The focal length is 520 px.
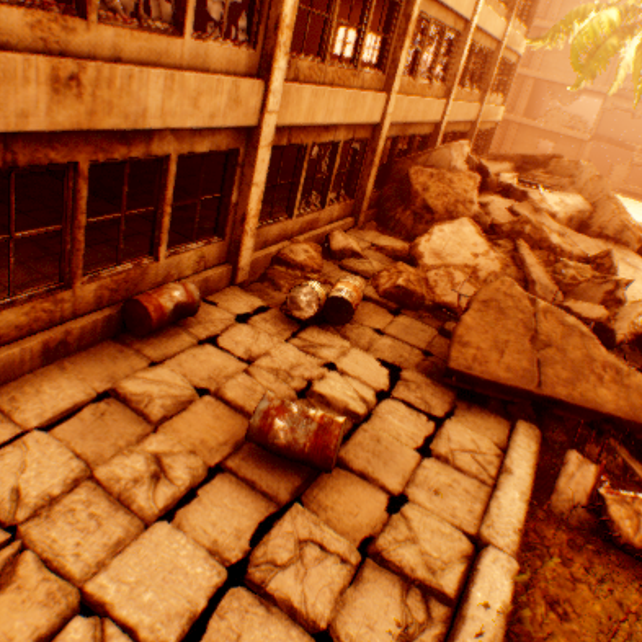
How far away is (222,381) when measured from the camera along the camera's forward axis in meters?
6.78

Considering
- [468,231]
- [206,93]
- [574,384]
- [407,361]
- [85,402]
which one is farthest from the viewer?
[468,231]

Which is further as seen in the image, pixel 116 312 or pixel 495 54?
pixel 495 54

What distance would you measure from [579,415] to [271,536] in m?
4.80

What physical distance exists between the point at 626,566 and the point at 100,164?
727 centimetres

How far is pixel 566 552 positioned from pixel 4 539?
211 inches

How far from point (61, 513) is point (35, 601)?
776 millimetres

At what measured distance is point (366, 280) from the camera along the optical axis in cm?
1065

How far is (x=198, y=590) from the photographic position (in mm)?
4411

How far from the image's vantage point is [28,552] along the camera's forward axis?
438 centimetres

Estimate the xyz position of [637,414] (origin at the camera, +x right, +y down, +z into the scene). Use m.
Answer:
(4.34, 1.22, 7.32)

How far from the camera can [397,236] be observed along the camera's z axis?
13.2m

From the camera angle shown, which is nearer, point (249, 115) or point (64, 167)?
point (64, 167)

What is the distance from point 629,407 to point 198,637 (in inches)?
243

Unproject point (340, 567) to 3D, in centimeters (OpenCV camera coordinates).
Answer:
(17, 206, 477)

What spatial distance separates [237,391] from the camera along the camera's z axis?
649cm

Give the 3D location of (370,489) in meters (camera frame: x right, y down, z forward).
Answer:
(0.52, 1.72, 5.76)

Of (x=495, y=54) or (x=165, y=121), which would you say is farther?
(x=495, y=54)

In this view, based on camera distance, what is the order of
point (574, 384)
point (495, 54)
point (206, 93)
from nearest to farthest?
1. point (206, 93)
2. point (574, 384)
3. point (495, 54)

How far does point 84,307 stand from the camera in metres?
6.60

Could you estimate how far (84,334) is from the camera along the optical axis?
261 inches

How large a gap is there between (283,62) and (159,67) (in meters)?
2.34

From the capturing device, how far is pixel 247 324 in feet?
26.7
